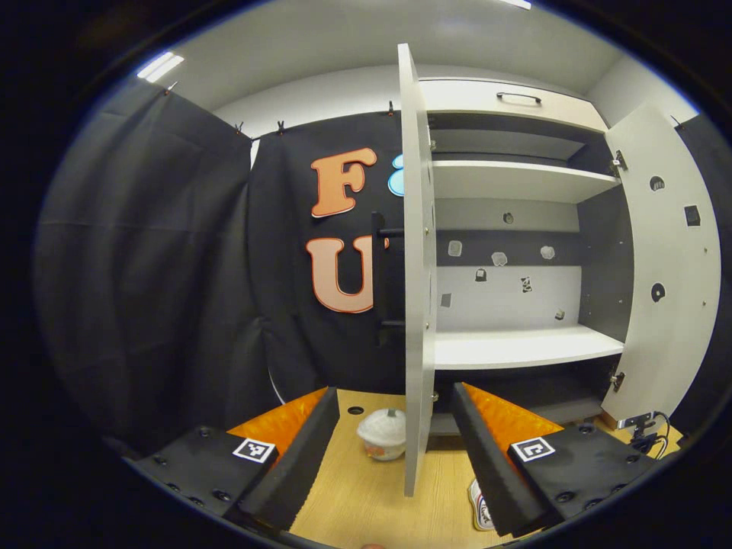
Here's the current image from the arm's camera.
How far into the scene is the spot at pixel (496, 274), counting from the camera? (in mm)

Roughly 648 millimetres.

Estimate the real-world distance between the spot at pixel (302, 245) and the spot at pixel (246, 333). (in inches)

Roughly 17.7 inches.

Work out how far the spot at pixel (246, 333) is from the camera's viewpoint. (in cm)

Roughly 85.0 centimetres.

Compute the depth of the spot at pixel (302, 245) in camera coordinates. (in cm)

Roughly 89.7 centimetres.

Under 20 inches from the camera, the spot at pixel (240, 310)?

No.

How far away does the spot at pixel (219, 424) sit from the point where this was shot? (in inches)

Roughly 24.2 inches.

